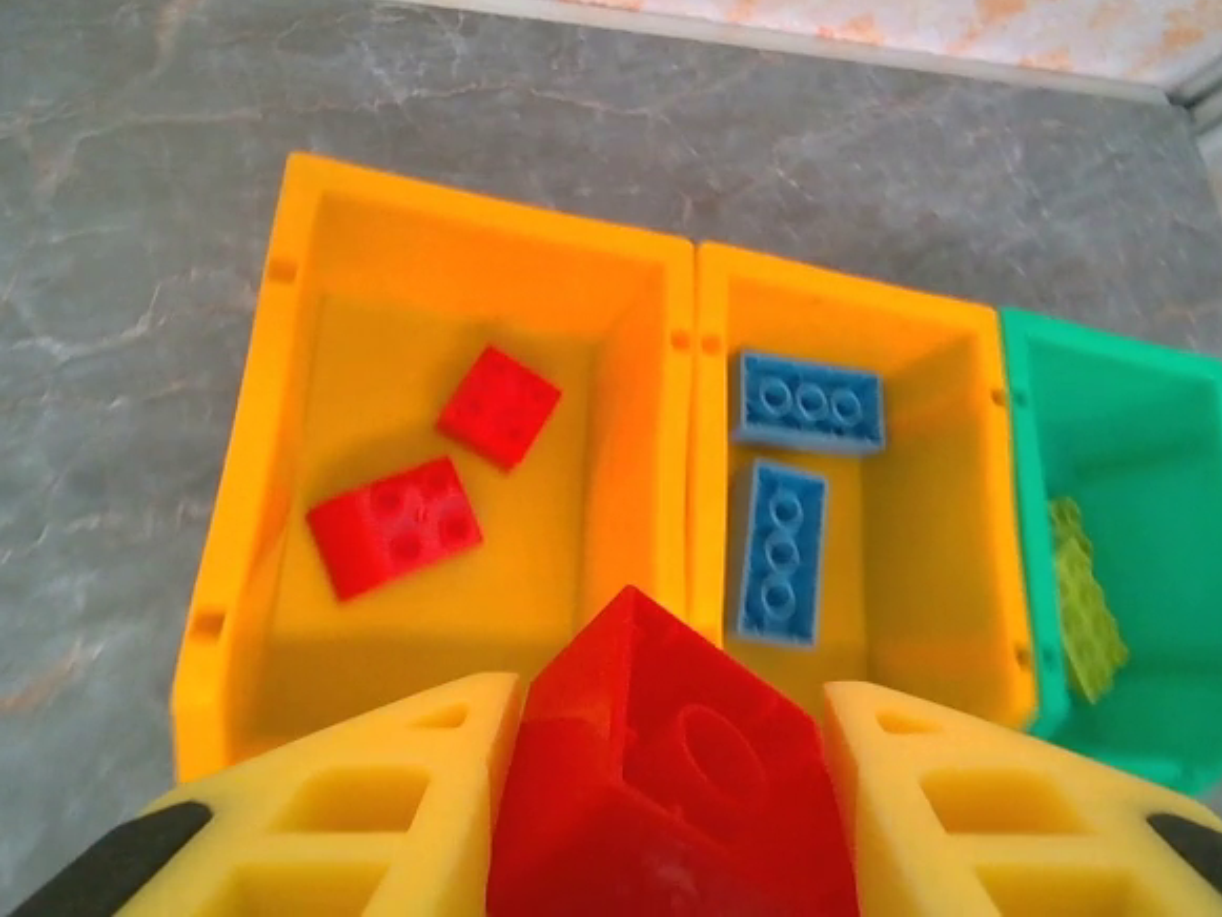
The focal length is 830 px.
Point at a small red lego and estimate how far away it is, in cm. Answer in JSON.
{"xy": [501, 402], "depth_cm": 27.9}
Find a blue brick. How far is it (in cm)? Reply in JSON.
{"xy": [791, 402], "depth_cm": 32.3}
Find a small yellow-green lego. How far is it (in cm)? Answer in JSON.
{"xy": [1096, 653], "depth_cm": 34.3}
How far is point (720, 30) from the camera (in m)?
0.400
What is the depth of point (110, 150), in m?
0.279
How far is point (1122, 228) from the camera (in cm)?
46.6
